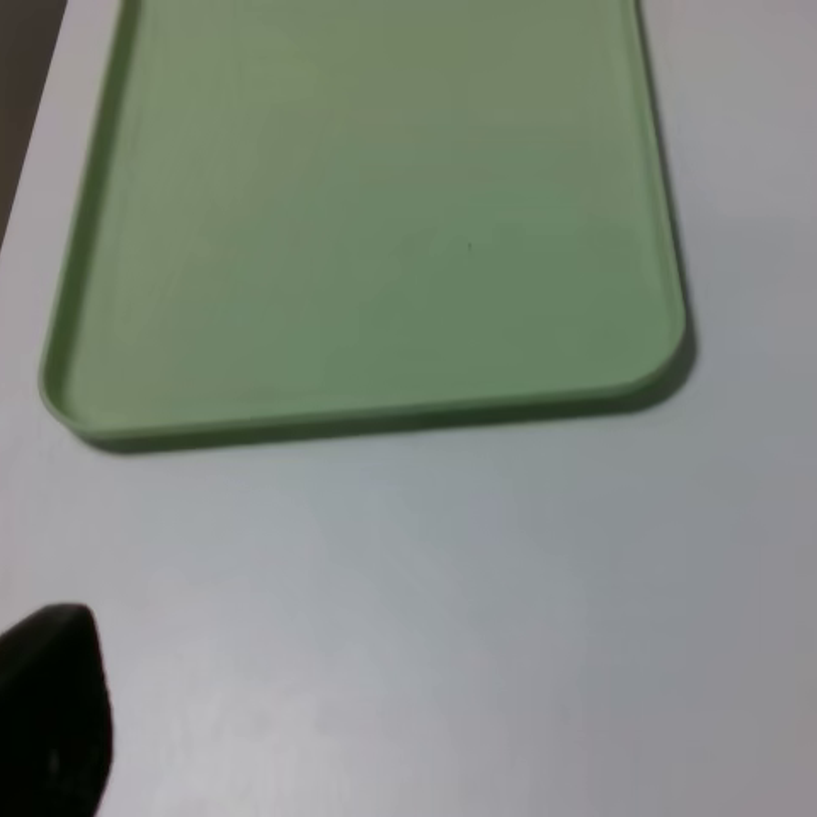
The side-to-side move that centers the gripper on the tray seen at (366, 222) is 4.9 centimeters left.
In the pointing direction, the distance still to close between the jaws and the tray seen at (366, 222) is 34.9 centimeters.
